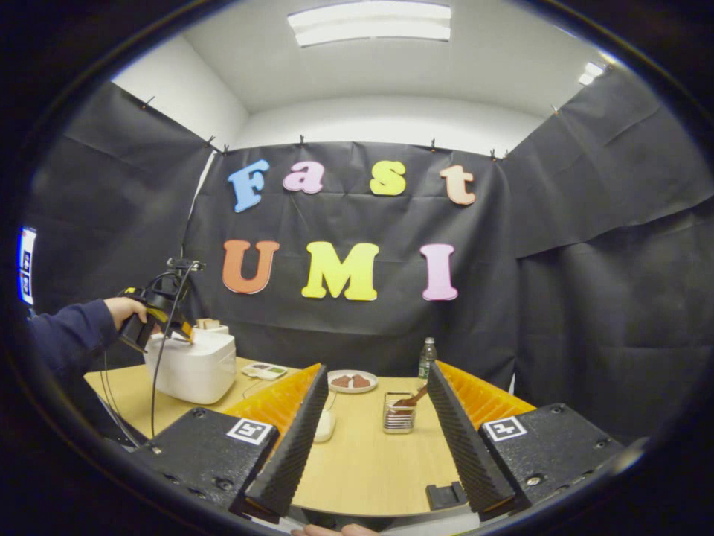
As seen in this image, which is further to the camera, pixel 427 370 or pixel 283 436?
pixel 427 370

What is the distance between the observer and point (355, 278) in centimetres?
113.5

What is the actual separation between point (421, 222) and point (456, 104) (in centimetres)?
170.8

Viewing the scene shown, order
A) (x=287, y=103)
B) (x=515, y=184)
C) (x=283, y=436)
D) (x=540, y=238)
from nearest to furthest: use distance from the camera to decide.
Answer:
1. (x=283, y=436)
2. (x=540, y=238)
3. (x=515, y=184)
4. (x=287, y=103)

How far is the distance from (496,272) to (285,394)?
1217 mm

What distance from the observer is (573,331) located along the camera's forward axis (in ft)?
2.018

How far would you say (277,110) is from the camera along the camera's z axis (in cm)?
184.8

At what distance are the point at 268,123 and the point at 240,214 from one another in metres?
1.429

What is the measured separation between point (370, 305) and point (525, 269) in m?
0.823

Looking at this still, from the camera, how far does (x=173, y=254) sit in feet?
3.285

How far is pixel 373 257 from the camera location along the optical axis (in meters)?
1.158

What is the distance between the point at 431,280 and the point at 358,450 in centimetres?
88.6

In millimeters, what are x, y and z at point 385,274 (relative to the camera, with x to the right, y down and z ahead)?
(136, 34, 1129)

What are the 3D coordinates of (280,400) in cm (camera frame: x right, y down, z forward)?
(-4.1, 7.6, 10.0)

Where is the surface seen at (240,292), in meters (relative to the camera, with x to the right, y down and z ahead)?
(-0.593, 0.139, 1.102)

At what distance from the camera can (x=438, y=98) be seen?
5.491 feet

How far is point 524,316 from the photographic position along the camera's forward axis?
950 millimetres

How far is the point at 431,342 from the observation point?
76.3cm

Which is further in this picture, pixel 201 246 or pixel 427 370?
pixel 201 246

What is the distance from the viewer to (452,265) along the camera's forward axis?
109.0 cm

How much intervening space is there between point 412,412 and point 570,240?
95.1cm

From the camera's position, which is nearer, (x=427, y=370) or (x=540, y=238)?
(x=427, y=370)

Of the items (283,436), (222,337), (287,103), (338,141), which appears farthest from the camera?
(287,103)
